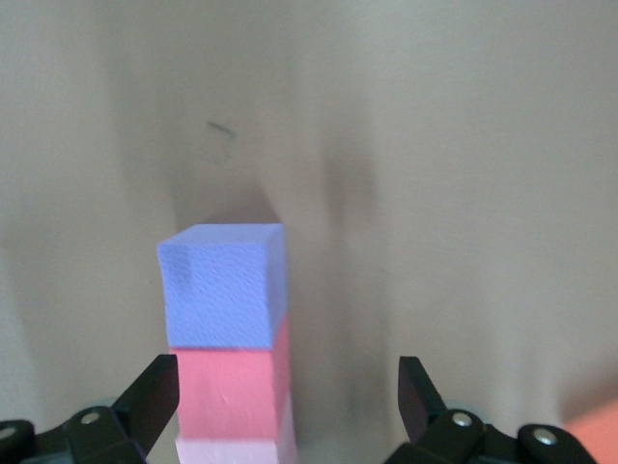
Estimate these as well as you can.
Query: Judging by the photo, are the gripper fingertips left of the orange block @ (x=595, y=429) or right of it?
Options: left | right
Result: left
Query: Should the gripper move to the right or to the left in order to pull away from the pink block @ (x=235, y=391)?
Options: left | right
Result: right
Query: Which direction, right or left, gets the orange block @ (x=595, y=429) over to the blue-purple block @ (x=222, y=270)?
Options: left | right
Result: left
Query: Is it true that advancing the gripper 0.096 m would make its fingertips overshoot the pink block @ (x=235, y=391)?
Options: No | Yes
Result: Yes
